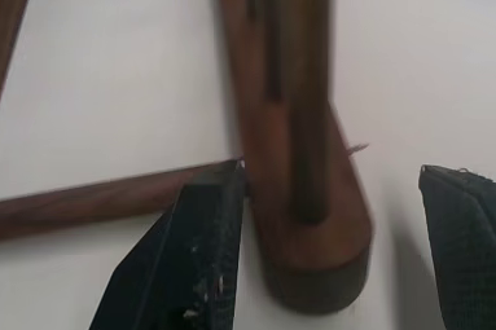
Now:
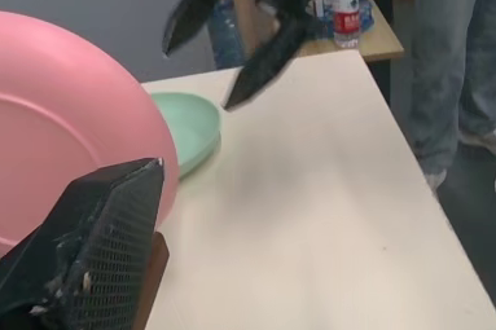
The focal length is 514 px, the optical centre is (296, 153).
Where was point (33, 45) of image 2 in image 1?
out of view
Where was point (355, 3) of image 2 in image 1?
out of view
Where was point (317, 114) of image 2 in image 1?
out of view
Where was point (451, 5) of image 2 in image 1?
out of view
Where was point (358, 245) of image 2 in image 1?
out of view
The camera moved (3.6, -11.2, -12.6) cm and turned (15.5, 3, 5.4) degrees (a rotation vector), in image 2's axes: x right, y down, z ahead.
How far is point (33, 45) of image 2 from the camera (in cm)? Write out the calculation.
Match in image 1: out of view, so can't triangulate
Depth ≈ 23.7 cm
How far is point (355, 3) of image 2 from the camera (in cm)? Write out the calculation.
Match in image 1: out of view, so can't triangulate
Depth ≈ 109.8 cm
